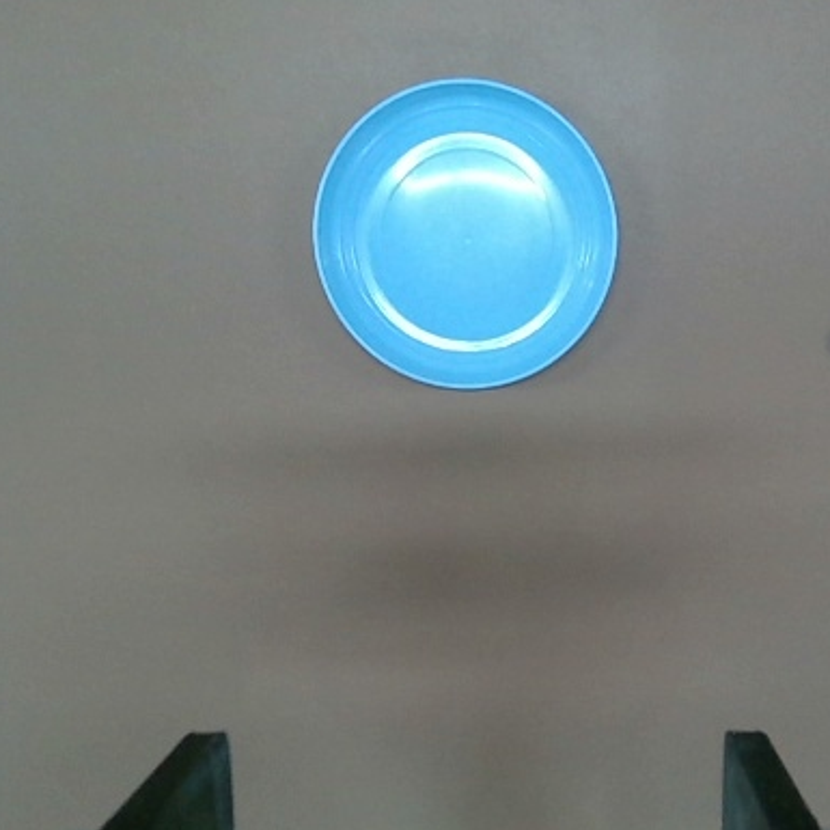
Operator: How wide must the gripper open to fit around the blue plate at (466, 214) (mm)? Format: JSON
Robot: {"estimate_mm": 197}
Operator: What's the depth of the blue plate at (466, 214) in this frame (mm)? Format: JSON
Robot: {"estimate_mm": 557}
